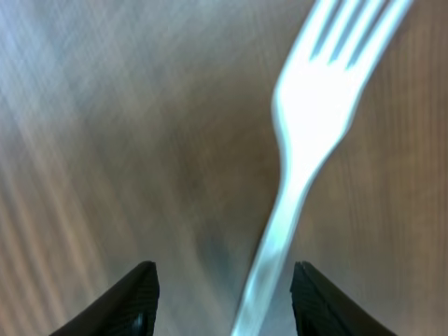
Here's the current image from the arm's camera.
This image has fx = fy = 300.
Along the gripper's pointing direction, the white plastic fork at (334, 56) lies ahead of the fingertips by 4 cm.
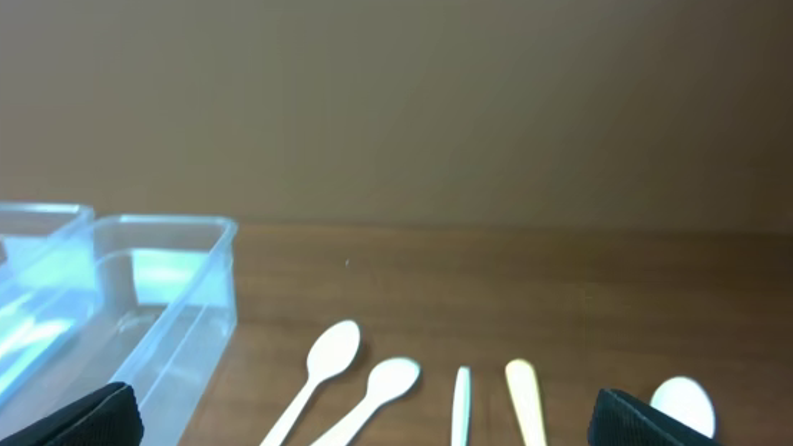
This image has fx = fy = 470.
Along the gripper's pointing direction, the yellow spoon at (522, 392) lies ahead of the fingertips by 20 cm.
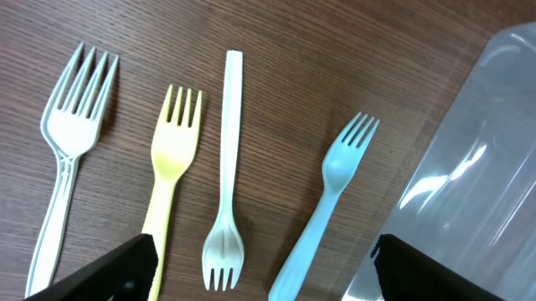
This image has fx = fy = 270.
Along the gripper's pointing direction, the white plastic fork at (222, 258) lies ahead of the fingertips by 6 cm.
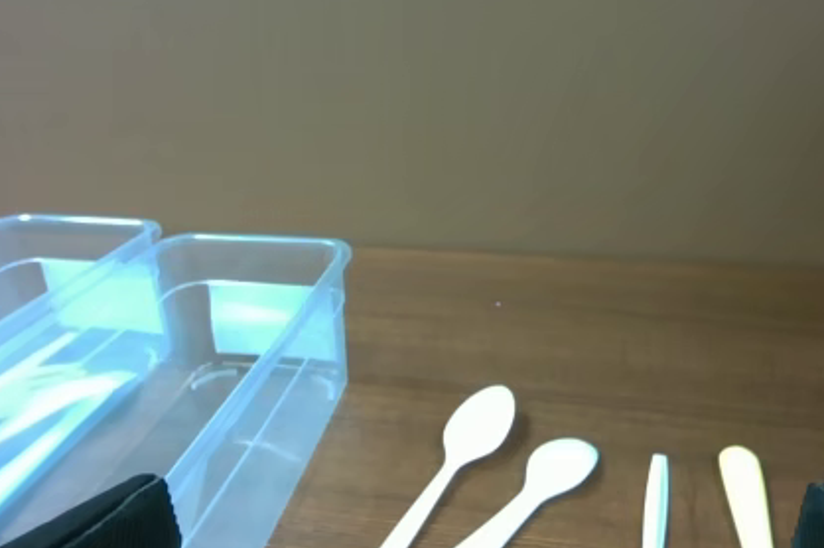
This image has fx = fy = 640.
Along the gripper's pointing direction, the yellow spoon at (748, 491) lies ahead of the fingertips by 19 cm.
